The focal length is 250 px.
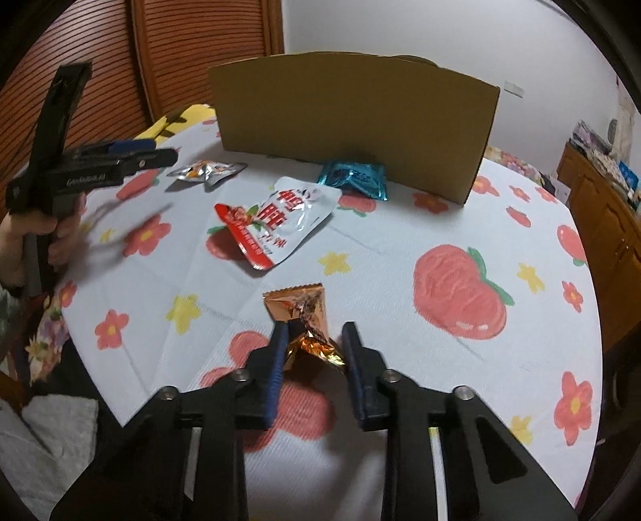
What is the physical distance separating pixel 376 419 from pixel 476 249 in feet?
0.532

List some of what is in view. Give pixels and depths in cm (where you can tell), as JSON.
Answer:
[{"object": "teal packet", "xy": [355, 178], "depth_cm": 20.4}, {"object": "flowered tablecloth", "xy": [400, 249], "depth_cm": 16.8}, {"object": "wooden cabinet", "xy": [601, 200]}, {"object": "copper foil snack packet", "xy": [301, 306], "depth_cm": 13.0}]

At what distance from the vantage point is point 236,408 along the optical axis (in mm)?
64

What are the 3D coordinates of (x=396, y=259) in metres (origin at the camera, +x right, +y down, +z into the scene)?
(0.056, -0.004, 0.162)

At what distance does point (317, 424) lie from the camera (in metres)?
0.097

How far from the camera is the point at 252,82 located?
0.654ft

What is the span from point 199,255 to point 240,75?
0.196m

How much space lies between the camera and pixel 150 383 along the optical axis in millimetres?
105

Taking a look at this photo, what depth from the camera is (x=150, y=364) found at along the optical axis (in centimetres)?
11.3

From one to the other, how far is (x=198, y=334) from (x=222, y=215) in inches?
3.25

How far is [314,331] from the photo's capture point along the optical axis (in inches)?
4.47

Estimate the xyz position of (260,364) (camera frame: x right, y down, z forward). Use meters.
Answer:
(-0.020, 0.037, 0.086)

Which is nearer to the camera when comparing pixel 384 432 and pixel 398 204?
pixel 384 432

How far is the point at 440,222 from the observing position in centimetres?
18.7

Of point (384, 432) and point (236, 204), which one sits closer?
point (384, 432)

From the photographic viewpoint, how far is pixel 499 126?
129.5 cm

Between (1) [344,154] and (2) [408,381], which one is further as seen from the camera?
(1) [344,154]

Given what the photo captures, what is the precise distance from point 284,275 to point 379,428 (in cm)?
10.9
